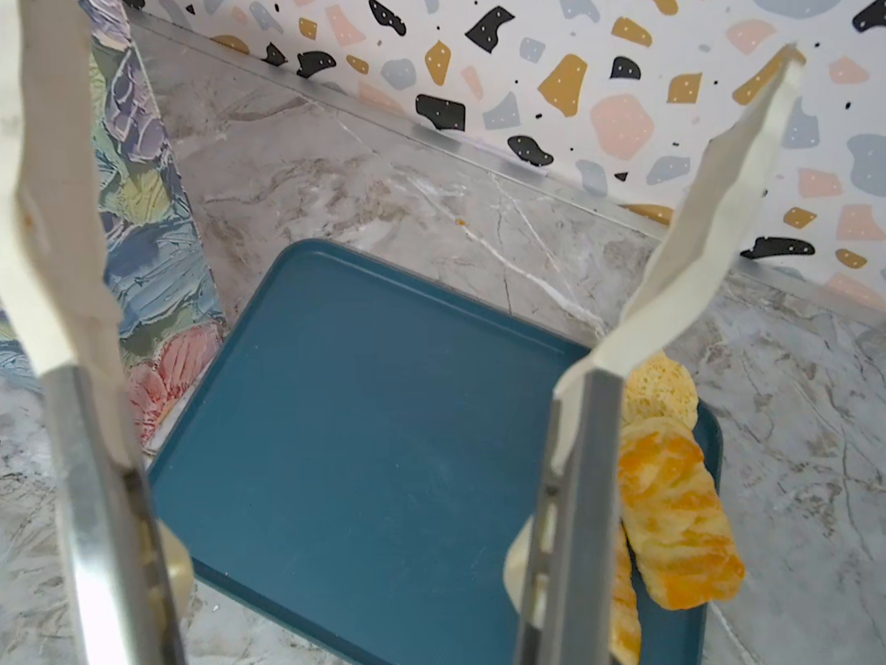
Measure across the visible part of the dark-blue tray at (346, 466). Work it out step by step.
Real span: about 27.2 cm
Edge pixels: (309, 638), (457, 293)
Apparent span = sqrt((457 - 309)^2 + (638 - 293)^2) = 375 px
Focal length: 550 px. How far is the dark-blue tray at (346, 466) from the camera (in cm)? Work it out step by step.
Distance from the camera = focal length * real span / apparent span = 550 * 27.2 / 375 = 39.9 cm
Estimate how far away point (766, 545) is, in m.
0.397
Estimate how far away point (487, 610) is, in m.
0.361
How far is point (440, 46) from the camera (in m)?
0.526
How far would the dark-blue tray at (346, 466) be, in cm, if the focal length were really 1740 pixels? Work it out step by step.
Distance from the camera = focal length * real span / apparent span = 1740 * 27.2 / 375 = 126.2 cm
